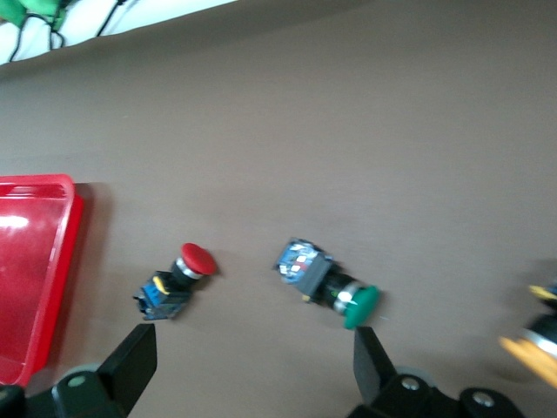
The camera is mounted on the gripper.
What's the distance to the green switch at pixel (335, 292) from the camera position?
Roughly 9.9 in
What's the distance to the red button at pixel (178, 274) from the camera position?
Roughly 12.4 in
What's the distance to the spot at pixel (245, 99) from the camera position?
Roughly 14.6 in
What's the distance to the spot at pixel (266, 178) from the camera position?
Roughly 13.2 in
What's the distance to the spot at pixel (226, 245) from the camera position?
Roughly 13.2 in
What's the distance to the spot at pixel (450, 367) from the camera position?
Roughly 9.2 in
